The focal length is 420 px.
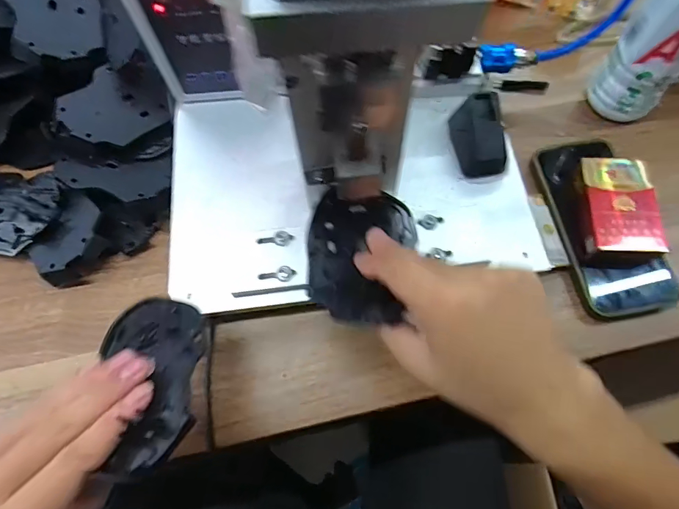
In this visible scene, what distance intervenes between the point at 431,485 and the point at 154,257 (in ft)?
1.477

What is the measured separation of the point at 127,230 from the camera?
378 millimetres

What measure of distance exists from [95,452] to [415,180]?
0.289m

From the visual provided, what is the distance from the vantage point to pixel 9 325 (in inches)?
14.22

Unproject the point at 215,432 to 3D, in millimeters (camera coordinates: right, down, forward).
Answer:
(-92, 133, 324)

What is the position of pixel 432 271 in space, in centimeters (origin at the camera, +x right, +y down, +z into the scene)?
(5.1, 0.9, 22.6)

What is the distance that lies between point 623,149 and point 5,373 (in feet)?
1.914

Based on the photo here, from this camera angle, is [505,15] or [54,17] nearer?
[54,17]

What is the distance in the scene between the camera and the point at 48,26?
40.4cm

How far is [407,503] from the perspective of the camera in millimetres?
557

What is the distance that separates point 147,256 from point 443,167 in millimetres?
274

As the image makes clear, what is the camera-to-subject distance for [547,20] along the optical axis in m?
0.467

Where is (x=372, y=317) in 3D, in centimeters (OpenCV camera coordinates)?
(2.1, 3.9, 26.1)

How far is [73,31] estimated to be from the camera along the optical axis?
1.353ft

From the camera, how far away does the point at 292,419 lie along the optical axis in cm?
33.0

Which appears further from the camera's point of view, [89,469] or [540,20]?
[540,20]

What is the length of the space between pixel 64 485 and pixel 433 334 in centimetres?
20.2

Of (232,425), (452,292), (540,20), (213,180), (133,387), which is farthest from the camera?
(540,20)

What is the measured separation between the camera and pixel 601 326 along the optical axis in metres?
0.337

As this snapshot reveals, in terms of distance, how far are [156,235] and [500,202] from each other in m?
0.304

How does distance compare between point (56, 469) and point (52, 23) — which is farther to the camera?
point (52, 23)

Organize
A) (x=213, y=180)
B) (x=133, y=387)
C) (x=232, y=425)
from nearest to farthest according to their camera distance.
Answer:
(x=133, y=387), (x=232, y=425), (x=213, y=180)

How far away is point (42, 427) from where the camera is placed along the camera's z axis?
0.754 feet
